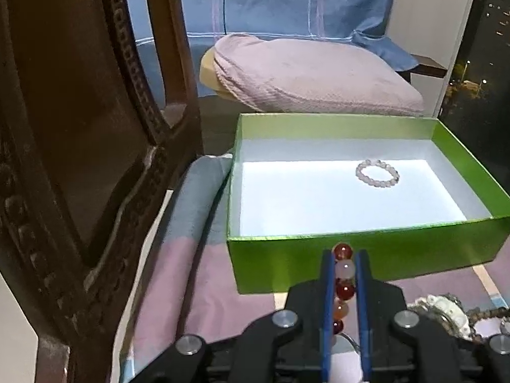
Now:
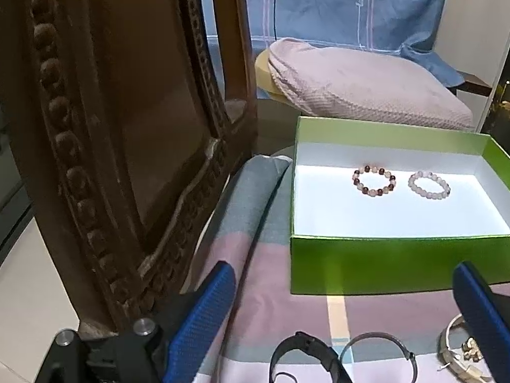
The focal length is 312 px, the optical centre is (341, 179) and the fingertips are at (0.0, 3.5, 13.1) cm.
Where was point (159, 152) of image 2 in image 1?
[93, 168]
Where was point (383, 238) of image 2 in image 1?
[324, 235]
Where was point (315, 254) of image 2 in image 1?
[257, 254]
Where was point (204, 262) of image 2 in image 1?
[152, 268]
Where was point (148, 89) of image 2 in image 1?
[77, 111]
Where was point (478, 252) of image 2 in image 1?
[429, 241]
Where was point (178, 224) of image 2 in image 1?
[119, 236]
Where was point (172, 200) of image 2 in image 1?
[113, 213]
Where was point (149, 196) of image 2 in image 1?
[94, 208]
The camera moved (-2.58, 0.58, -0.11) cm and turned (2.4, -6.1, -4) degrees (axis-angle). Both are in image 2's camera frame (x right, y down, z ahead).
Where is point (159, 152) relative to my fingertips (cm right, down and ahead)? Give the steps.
Match in image 1: (93, 168)
Lens distortion: too large to triangulate
Depth ≈ 16.2 cm
Right of the camera ≈ -10.9 cm
Down from the camera ≈ -1.6 cm
From the fingertips = (right, down, depth) - fingertips = (-10.9, -1.6, 16.2) - (0.0, 3.5, 13.1) = (-10.9, -5.1, 3.1) cm
Would the fingertips close on that exact spot? no
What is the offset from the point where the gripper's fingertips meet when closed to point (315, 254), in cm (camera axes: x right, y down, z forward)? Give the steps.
Match in image 1: (257, 254)
Lens distortion: too large to triangulate
Depth ≈ 22.3 cm
Right of the camera = (x - centre x) * depth / focal length = (315 - 341) * 22.3 / 312 = -1.9 cm
Down from the camera = (y - centre y) * depth / focal length = (254 - 179) * 22.3 / 312 = 5.4 cm
From the fingertips = (right, down, depth) - fingertips = (-1.9, 5.4, 22.3) - (0.0, 3.5, 13.1) = (-1.9, 1.9, 9.2) cm
Would the fingertips close on that exact spot? no
